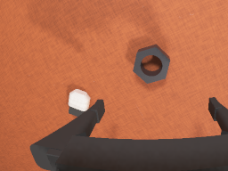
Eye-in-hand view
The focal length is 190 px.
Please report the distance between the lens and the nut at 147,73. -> 22.5cm
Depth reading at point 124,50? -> 23.5cm
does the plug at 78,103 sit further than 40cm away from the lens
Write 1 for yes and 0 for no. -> 0
